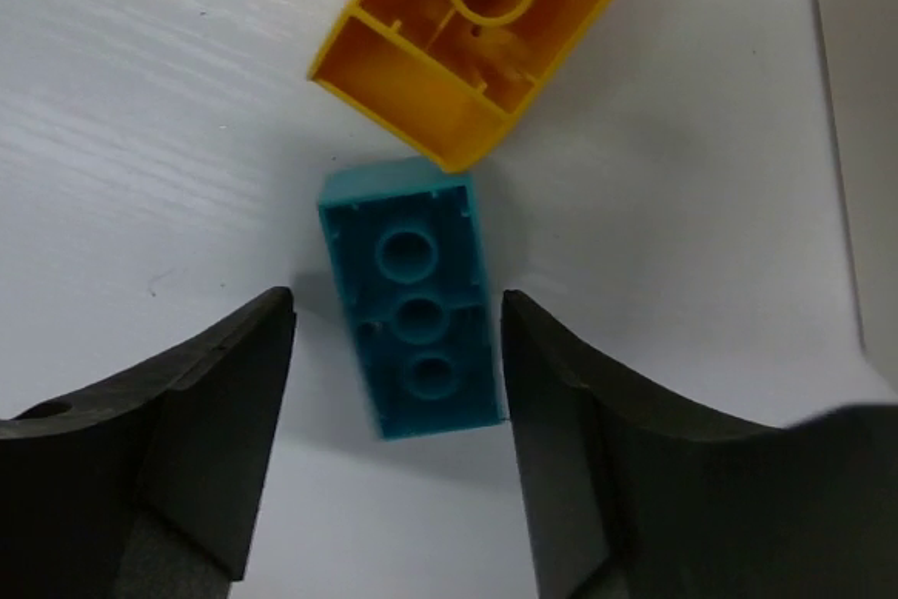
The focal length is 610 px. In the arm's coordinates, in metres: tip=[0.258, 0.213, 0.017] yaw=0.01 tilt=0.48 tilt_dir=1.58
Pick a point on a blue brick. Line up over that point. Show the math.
Blue brick: at (399, 220)
Spot straight below the gripper: (395, 302)
Error right in the image: about 0.002 m
Error up in the image: about 0.028 m
Image right, in the arm's axes = (cos(yaw), sin(yaw)) = (cos(0.01), sin(0.01)) = (1.000, 0.010)
Image up, in the arm's axes = (-sin(yaw), cos(yaw)) = (-0.010, 1.000)
Move = error right * image right + error up * image up = 0.002 * (1.000, 0.010) + 0.028 * (-0.010, 1.000) = (0.002, 0.028) m
Goal = tip + move = (0.258, 0.213) + (0.002, 0.028) = (0.260, 0.241) m
Distance to move = sqrt(0.002^2 + 0.028^2) = 0.028 m
Lined up before the move (within 0.02 m)? 0.028 >= 0.02, so no
